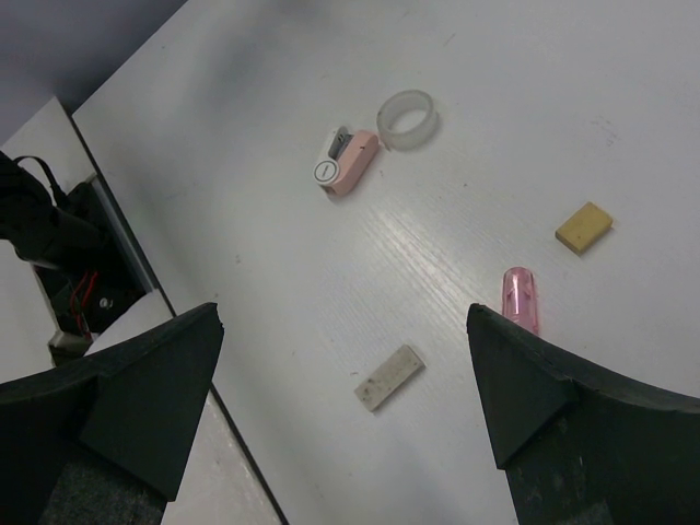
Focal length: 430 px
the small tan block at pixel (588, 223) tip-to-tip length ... 0.035 m
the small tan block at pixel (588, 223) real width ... 0.024 m
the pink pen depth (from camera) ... 0.312 m
